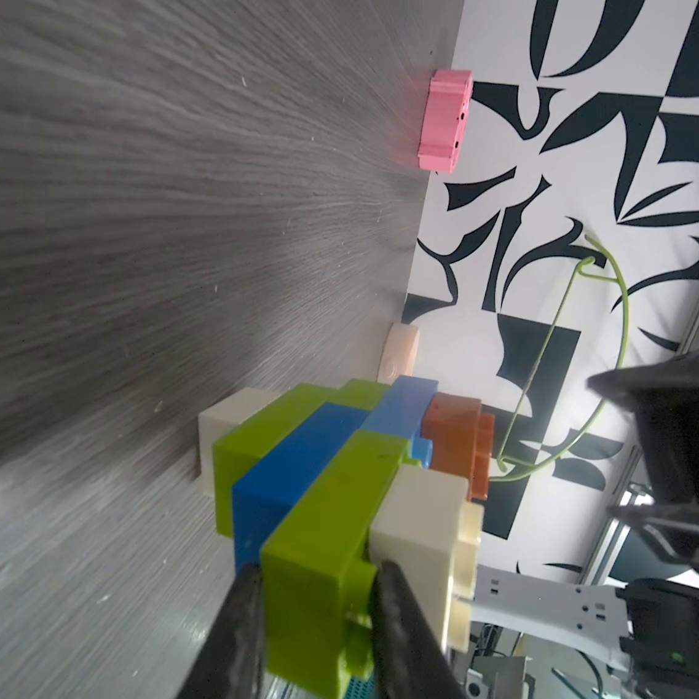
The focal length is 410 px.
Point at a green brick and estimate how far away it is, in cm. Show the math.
Location: (319, 572)
Edge pixels: (261, 552), (375, 571)
Apparent size = √((375 − 261)² + (571 − 552)²) = 116 px
True size ≈ 2.4 cm
Depth = focal length × true size ÷ apparent size = 410 × 2.4 ÷ 116 = 8.5 cm
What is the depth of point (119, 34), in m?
0.084
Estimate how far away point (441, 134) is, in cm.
46.8
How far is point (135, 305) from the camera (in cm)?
10.7
